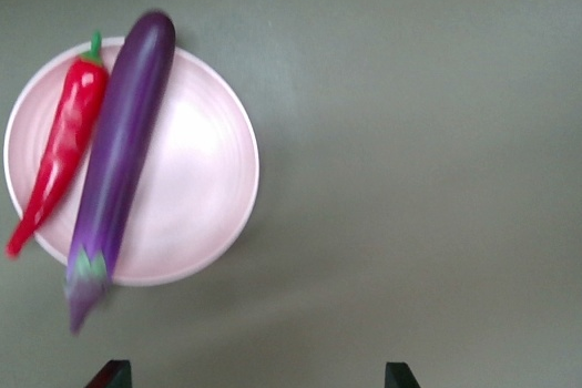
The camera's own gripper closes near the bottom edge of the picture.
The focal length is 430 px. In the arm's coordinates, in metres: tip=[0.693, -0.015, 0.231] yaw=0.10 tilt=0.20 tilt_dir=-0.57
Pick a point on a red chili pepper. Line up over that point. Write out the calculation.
Red chili pepper: at (88, 75)
Where the gripper would land: (236, 230)
Error right in the picture ≈ -0.106 m
Error up in the picture ≈ 0.127 m
Picture right, in the arm's axes = (cos(yaw), sin(yaw)) = (cos(0.10), sin(0.10)) = (0.995, 0.100)
Picture up, in the arm's axes = (-sin(yaw), cos(yaw)) = (-0.100, 0.995)
Move = error right × picture right + error up × picture up = -0.106 × (0.995, 0.100) + 0.127 × (-0.100, 0.995) = (-0.118, 0.116) m
Target = tip + move = (0.693, -0.015) + (-0.118, 0.116) = (0.575, 0.101) m
Distance to move = √((-0.118)² + 0.116²) = 0.165 m
Lined up before moving (within 0.02 m)? 0.165 ≥ 0.02, so no
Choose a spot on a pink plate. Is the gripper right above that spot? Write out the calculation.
Pink plate: at (196, 194)
Where the gripper would land: (236, 230)
Error right in the picture ≈ -0.032 m
Error up in the picture ≈ 0.028 m
Picture right, in the arm's axes = (cos(yaw), sin(yaw)) = (cos(0.10), sin(0.10)) = (0.995, 0.100)
Picture up, in the arm's axes = (-sin(yaw), cos(yaw)) = (-0.100, 0.995)
Move = error right × picture right + error up × picture up = -0.032 × (0.995, 0.100) + 0.028 × (-0.100, 0.995) = (-0.035, 0.025) m
Target = tip + move = (0.693, -0.015) + (-0.035, 0.025) = (0.658, 0.010) m
Distance to move = √((-0.035)² + 0.025²) = 0.043 m
Lined up (within 0.02 m)? 0.043 ≥ 0.02, so no
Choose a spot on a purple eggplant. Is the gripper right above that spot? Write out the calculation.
Purple eggplant: at (144, 59)
Where the gripper would land: (236, 230)
Error right in the picture ≈ -0.061 m
Error up in the picture ≈ 0.137 m
Picture right, in the arm's axes = (cos(yaw), sin(yaw)) = (cos(0.10), sin(0.10)) = (0.995, 0.100)
Picture up, in the arm's axes = (-sin(yaw), cos(yaw)) = (-0.100, 0.995)
Move = error right × picture right + error up × picture up = -0.061 × (0.995, 0.100) + 0.137 × (-0.100, 0.995) = (-0.074, 0.130) m
Target = tip + move = (0.693, -0.015) + (-0.074, 0.130) = (0.619, 0.115) m
Distance to move = √((-0.074)² + 0.130²) = 0.150 m
Lined up (within 0.02 m)? 0.150 ≥ 0.02, so no
